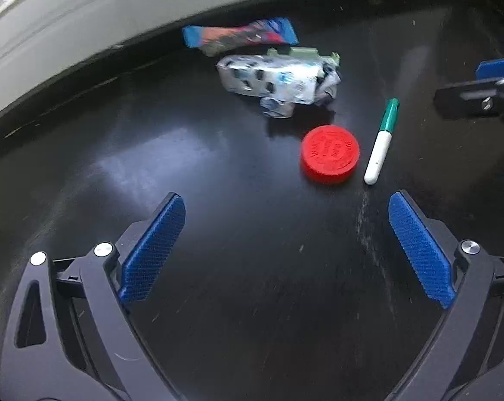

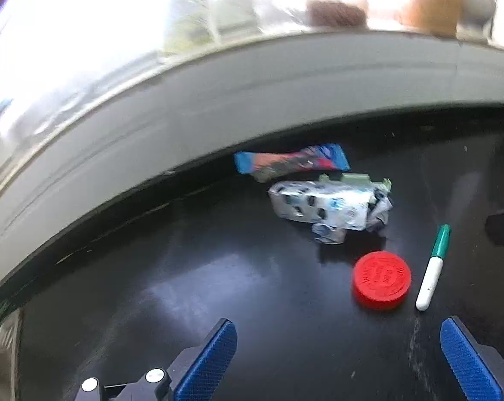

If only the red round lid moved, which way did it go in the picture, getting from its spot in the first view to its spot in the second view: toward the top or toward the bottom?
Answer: Toward the bottom
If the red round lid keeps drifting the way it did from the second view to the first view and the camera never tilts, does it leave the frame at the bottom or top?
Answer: Top
